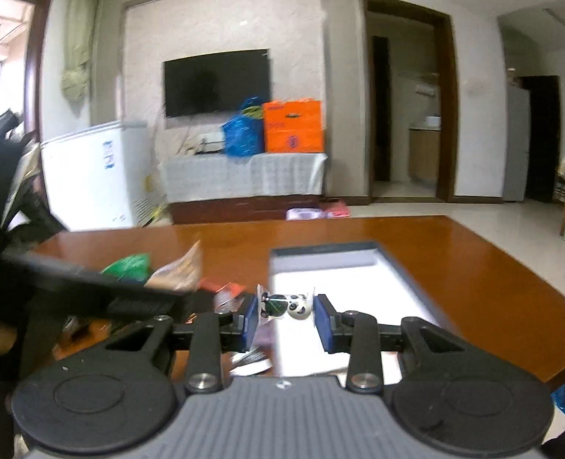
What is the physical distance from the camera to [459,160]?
234.7cm

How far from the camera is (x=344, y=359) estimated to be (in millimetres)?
242

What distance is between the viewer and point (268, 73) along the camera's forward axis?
2.046 metres

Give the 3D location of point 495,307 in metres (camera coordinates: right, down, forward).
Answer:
(0.297, 0.106, 0.285)

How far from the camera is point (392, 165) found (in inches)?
139.20

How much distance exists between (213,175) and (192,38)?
1.342 metres

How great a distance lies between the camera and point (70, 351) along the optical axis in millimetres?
235

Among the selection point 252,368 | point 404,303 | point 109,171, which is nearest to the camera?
point 252,368

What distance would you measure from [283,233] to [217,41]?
7.293ft

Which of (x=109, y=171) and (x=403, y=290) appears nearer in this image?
(x=403, y=290)

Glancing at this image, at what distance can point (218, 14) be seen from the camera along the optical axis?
1.852m

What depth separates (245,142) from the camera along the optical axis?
1879 millimetres

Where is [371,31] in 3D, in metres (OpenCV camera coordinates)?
(1.195, -2.695, 2.871)

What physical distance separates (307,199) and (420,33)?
3271mm

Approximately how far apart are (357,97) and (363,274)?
2.196 meters

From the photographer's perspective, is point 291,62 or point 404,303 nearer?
point 404,303

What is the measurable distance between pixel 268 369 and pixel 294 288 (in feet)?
0.504

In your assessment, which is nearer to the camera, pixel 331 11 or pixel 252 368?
pixel 252 368

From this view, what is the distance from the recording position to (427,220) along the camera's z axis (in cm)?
63.7

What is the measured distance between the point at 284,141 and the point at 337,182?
2.338 feet

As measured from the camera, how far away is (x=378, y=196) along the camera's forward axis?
106.66 inches

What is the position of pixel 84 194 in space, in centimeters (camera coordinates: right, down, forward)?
(-150.7, -28.0, 168.0)

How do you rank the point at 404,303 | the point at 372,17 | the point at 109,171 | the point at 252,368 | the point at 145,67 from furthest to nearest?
the point at 372,17
the point at 145,67
the point at 109,171
the point at 404,303
the point at 252,368
